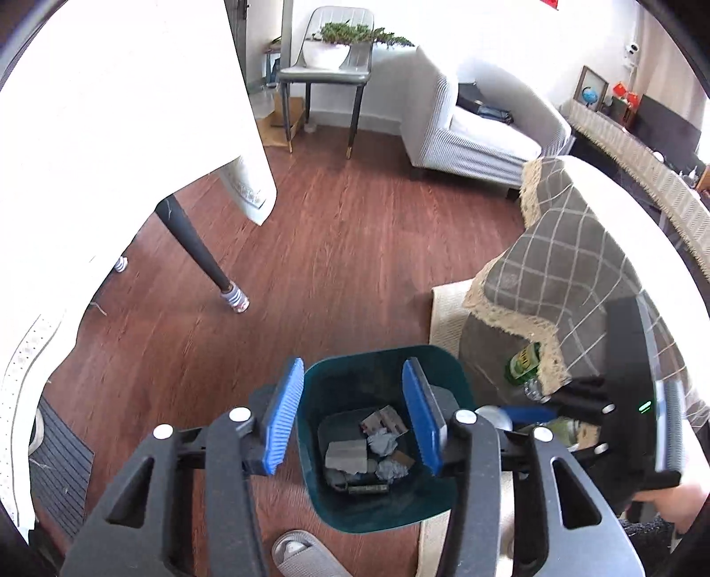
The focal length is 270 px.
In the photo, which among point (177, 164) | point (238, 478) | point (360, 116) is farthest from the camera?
point (360, 116)

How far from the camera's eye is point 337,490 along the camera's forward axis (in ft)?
1.421

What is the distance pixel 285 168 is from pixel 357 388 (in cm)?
103.0

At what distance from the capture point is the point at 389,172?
3.807 feet

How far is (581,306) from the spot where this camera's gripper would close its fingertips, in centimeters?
26.8

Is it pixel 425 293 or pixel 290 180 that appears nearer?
pixel 425 293

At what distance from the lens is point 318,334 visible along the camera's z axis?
25.94 inches

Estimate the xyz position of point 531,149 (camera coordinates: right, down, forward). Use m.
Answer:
(0.786, -0.635, 0.881)

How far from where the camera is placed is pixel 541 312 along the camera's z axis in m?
0.283

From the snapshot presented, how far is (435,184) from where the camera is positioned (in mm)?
1143

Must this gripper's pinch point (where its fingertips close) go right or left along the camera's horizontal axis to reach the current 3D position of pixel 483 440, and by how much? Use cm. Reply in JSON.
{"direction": "right", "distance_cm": 3.8}

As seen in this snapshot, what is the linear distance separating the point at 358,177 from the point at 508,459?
1179mm

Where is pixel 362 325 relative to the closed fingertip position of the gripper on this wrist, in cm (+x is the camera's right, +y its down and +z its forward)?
(2.4, 4.4, 55.7)

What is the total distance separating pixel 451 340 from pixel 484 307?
0.319 metres

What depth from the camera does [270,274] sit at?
75.2cm

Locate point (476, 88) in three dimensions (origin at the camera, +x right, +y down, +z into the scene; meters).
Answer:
(0.657, -1.086, 1.028)

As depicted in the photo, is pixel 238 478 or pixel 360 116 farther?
pixel 360 116

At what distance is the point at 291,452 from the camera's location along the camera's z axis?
0.487 m

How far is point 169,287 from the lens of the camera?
0.685m

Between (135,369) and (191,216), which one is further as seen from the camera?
(191,216)

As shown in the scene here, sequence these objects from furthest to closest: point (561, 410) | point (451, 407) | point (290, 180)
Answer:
point (290, 180), point (561, 410), point (451, 407)

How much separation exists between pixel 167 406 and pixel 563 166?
0.879 metres

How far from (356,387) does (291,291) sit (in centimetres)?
36.7

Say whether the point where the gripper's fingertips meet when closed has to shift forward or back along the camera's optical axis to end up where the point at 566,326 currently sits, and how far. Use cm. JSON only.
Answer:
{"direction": "forward", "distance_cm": 9.8}

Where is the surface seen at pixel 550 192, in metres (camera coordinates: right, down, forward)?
(0.263, -0.134, 0.273)

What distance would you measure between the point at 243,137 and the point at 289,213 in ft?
1.997

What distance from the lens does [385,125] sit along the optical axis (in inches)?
56.23
